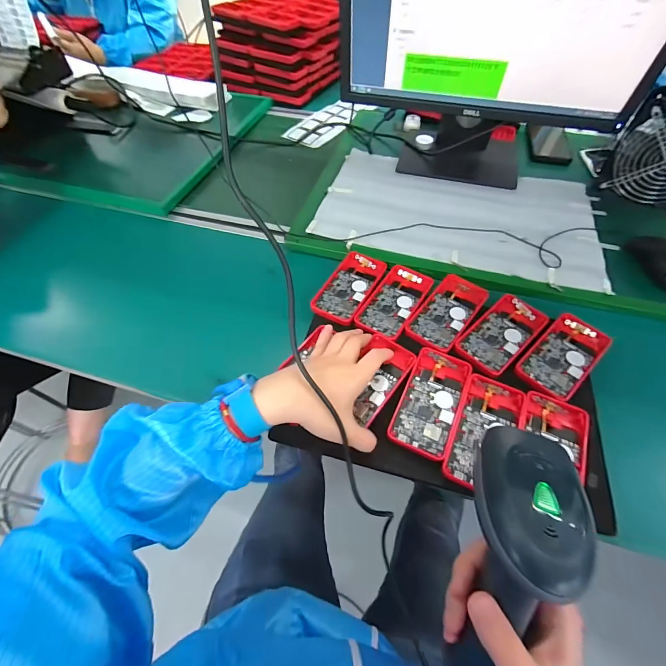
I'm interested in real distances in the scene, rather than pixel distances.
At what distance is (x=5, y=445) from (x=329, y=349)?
1.221m

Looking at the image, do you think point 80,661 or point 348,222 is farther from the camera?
point 348,222

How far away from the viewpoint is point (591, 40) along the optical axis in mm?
475

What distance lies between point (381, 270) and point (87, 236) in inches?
25.55

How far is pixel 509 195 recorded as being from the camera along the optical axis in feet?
1.971

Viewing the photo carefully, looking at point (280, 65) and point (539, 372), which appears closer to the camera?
point (539, 372)

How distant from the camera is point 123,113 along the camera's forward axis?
0.845m

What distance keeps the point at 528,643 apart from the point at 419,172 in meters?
0.665

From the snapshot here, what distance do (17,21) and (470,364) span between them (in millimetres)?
997

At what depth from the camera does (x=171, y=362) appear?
88.5 cm

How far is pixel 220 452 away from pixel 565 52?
0.701 metres

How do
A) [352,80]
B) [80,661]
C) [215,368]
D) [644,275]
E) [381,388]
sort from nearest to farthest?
[80,661] < [381,388] < [644,275] < [352,80] < [215,368]

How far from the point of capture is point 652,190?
0.544 metres

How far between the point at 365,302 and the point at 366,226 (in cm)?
16.5

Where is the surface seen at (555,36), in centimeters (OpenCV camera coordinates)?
(31.6, -42.1, 47.9)

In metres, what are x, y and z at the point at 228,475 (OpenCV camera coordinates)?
(-0.085, 0.117, 0.276)

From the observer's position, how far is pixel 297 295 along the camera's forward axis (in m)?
0.558

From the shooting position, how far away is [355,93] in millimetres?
615

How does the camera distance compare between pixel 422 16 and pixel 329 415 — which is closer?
pixel 329 415

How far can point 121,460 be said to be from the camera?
27.8 centimetres

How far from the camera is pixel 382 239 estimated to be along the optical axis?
1.725ft

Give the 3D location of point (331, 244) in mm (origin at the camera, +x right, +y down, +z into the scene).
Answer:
(-3, -142, 536)

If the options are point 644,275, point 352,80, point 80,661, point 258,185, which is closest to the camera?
point 80,661
